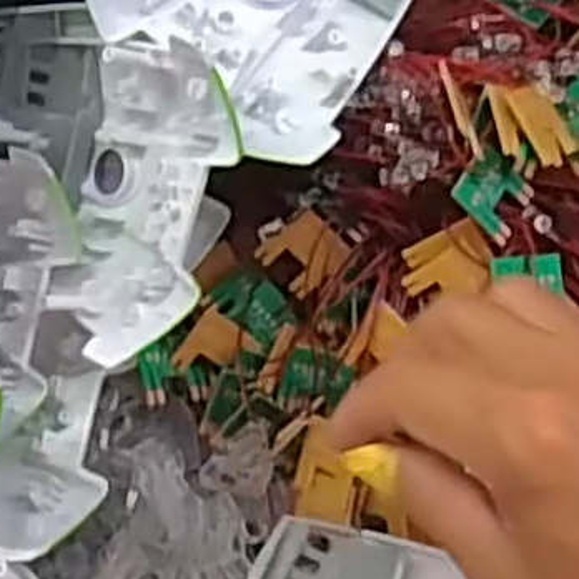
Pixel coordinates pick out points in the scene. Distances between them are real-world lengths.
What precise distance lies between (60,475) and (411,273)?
0.135 meters

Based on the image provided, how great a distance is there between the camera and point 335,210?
381 mm

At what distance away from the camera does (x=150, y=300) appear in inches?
13.61

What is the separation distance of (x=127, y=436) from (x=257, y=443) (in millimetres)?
48

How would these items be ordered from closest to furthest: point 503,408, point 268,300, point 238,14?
point 503,408
point 238,14
point 268,300

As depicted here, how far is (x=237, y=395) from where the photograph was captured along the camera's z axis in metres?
0.387

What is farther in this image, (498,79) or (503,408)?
(498,79)

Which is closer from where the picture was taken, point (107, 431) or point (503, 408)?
point (503, 408)

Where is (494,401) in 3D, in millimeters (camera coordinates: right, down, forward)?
(48, 26, 263)

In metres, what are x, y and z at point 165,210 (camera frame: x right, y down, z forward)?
(-0.039, -0.025, 0.338)

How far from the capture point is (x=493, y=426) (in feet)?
0.856

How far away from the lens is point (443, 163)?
1.166 ft

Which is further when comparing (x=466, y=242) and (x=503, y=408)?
(x=466, y=242)

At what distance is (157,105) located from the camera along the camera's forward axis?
352 millimetres

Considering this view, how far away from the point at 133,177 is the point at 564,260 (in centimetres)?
14.7

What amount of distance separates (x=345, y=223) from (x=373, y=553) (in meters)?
0.110

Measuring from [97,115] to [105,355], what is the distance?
8.5cm

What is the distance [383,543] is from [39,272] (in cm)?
14.2

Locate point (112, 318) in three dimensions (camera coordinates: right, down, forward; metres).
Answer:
(-0.058, 0.009, 0.351)

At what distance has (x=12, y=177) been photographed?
36.2 centimetres

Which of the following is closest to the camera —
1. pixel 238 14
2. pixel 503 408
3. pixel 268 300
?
pixel 503 408

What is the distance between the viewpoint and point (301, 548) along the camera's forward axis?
35.5 cm

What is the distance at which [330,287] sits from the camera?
37.9cm
